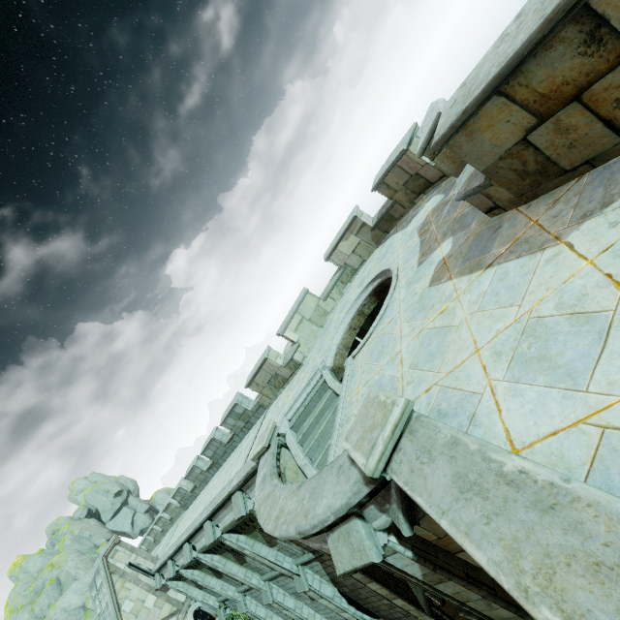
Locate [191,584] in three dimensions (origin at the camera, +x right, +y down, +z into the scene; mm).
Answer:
(-7513, 17387, 19625)

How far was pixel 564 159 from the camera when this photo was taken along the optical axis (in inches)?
130

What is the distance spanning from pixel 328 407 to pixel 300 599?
13448 millimetres

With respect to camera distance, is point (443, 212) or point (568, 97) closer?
point (568, 97)

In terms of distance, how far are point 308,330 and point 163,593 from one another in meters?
20.4

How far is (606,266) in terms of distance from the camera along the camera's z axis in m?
2.48

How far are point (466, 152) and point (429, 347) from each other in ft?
8.26

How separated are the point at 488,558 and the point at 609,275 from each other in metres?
2.24

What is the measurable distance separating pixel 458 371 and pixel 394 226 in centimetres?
853

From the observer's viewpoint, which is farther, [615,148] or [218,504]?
[218,504]

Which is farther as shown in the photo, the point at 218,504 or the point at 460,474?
the point at 218,504

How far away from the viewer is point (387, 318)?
21.1ft

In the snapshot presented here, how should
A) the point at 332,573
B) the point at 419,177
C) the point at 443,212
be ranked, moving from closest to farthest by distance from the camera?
the point at 443,212 < the point at 419,177 < the point at 332,573

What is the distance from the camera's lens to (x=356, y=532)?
4.07m

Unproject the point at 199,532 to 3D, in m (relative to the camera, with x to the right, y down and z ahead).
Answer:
(-5.11, 10.24, 14.27)

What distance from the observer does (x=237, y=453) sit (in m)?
14.8

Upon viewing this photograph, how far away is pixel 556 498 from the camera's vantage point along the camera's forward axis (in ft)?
5.79

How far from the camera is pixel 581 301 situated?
8.23ft

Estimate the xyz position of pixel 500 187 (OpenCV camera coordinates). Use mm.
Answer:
(2478, -1595, 4035)

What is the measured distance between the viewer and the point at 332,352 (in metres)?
9.60

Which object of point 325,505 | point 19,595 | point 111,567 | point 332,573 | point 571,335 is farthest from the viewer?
point 19,595

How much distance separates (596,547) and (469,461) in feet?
3.11

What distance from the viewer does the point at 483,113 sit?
10.9 feet
